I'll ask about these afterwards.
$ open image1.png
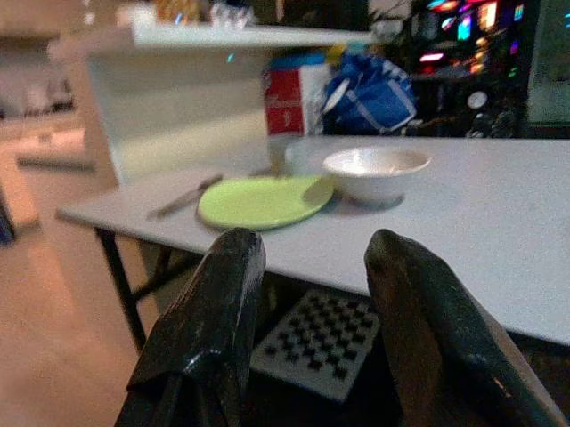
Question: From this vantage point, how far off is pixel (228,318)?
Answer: 6.3 centimetres

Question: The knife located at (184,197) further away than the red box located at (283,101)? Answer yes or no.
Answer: no

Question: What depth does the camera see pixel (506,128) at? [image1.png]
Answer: 98.9 centimetres

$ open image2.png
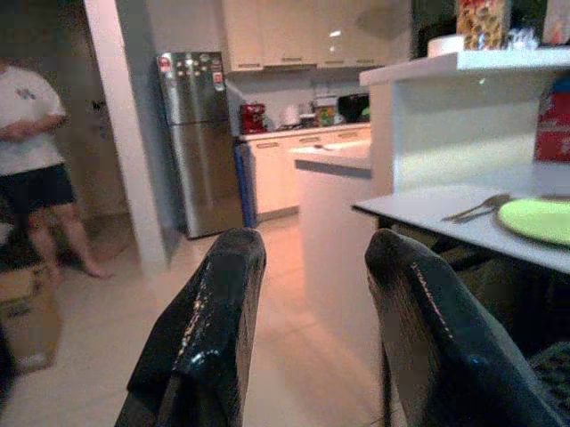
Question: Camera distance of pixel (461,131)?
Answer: 97.2 centimetres

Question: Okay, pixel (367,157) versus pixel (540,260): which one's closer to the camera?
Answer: pixel (540,260)

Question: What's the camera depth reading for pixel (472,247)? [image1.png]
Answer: 40.2 centimetres

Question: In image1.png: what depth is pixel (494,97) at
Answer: 107.9 centimetres

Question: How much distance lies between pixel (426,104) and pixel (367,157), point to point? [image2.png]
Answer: 19.8 centimetres

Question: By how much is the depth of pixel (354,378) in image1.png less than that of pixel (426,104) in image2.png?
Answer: 14.5 centimetres

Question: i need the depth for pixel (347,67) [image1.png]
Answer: 109.1 centimetres

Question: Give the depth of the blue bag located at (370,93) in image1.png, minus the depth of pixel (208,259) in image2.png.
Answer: 99.3 centimetres

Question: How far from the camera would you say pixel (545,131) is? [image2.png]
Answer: 107.7 centimetres

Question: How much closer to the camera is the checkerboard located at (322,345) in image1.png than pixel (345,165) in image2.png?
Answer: 24.0 centimetres

